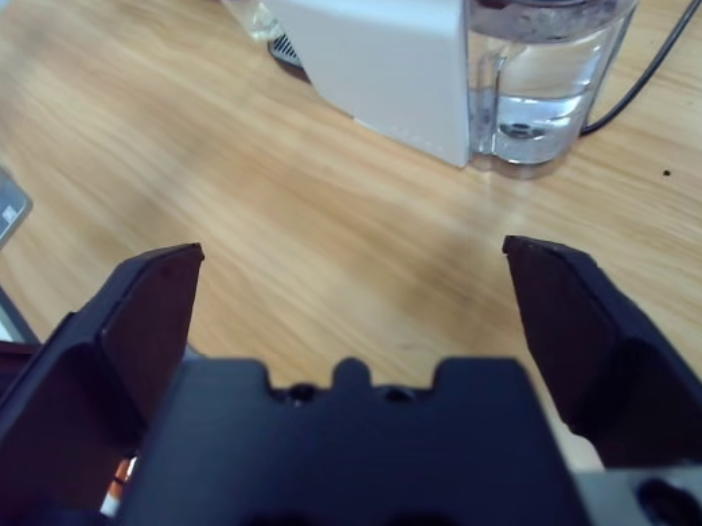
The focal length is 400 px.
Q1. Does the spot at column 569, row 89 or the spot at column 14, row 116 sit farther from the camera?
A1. the spot at column 14, row 116

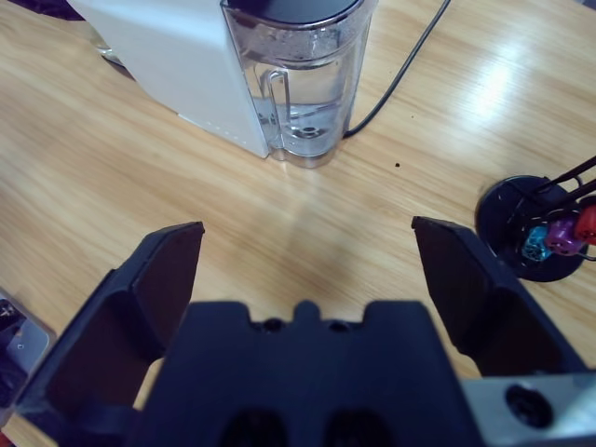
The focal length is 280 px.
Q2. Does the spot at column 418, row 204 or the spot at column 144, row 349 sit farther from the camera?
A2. the spot at column 418, row 204

